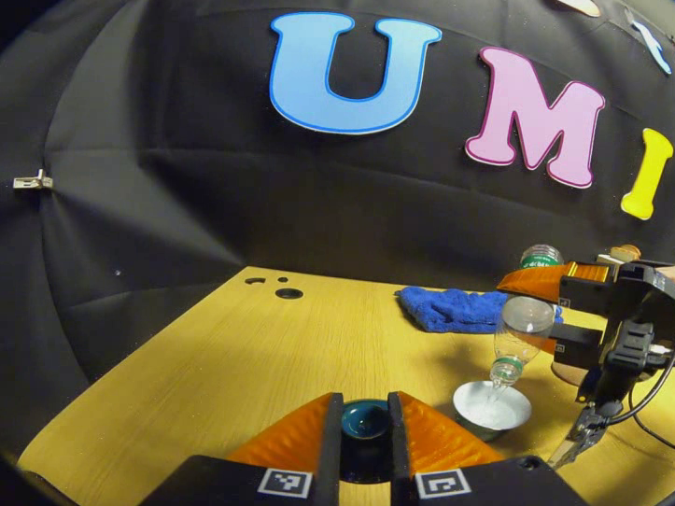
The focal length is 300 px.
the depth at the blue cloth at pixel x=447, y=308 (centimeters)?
48.8 cm
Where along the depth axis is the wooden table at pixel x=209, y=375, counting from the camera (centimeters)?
30.1 cm
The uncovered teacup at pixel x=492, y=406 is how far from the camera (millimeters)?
219 mm
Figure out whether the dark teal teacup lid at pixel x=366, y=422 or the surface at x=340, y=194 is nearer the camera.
the dark teal teacup lid at pixel x=366, y=422
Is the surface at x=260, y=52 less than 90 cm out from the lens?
yes
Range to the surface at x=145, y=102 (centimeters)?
49.0 cm
